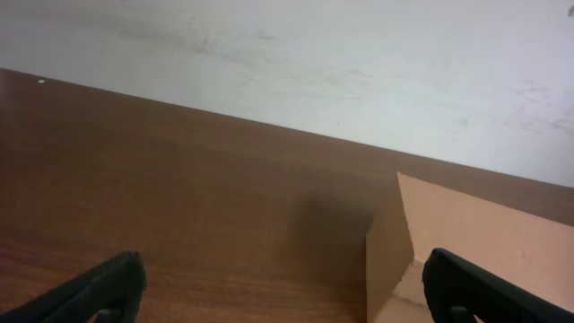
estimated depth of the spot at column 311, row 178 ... 48 cm
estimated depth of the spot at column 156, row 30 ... 54 cm
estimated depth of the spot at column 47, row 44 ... 55 cm
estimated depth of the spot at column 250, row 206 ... 38 cm
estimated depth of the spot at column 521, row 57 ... 56 cm
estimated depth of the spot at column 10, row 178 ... 33 cm
